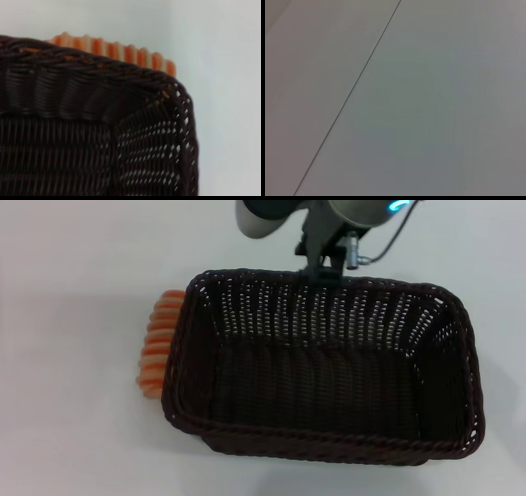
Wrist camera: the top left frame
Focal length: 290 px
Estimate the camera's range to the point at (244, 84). Estimated at 41.1 centimeters.
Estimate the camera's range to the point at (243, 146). Estimated at 39.1 centimeters.
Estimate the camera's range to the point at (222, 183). Estimated at 37.2 centimeters.
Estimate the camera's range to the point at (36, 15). Estimated at 32.9 centimeters.
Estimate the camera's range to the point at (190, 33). Estimated at 39.8 centimeters.
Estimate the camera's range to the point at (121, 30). Estimated at 36.3 centimeters.
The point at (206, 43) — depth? 40.4 centimeters, roughly.
